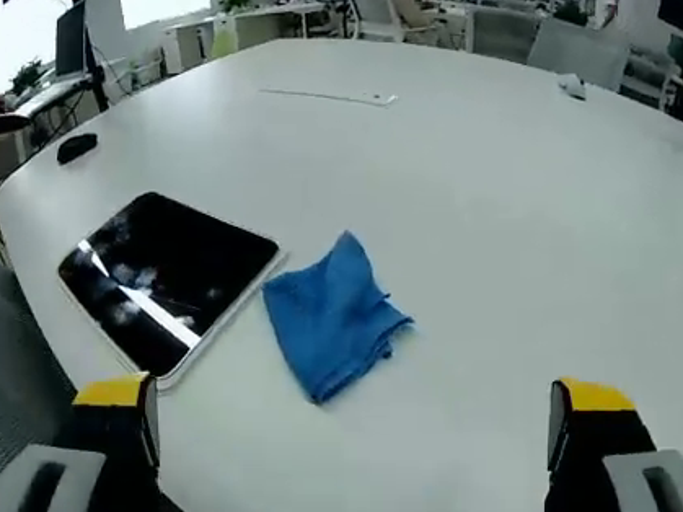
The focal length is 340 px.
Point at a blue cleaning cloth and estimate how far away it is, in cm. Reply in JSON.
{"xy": [334, 322], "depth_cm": 22.4}
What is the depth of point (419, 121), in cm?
51.2
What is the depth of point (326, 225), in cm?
32.6
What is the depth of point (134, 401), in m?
0.077
